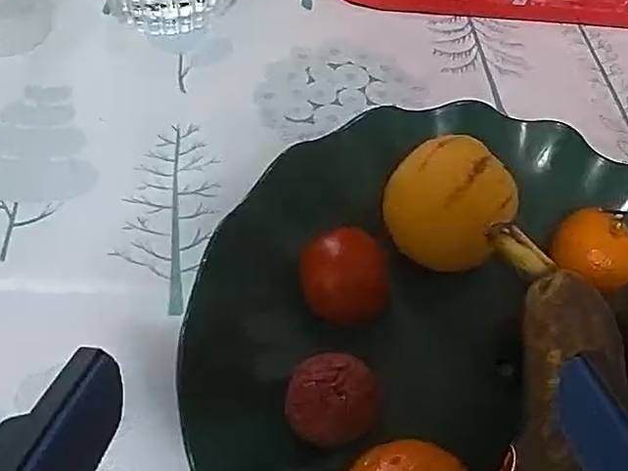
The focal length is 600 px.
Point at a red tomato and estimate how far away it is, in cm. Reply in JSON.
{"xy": [344, 277], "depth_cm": 21.3}
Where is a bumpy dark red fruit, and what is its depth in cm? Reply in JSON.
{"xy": [333, 399], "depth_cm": 18.8}
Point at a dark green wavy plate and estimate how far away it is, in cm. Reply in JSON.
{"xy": [240, 316], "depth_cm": 21.1}
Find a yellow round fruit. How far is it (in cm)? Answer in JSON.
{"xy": [450, 203], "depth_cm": 21.2}
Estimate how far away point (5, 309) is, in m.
0.215
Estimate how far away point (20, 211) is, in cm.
23.9
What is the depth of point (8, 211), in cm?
23.8
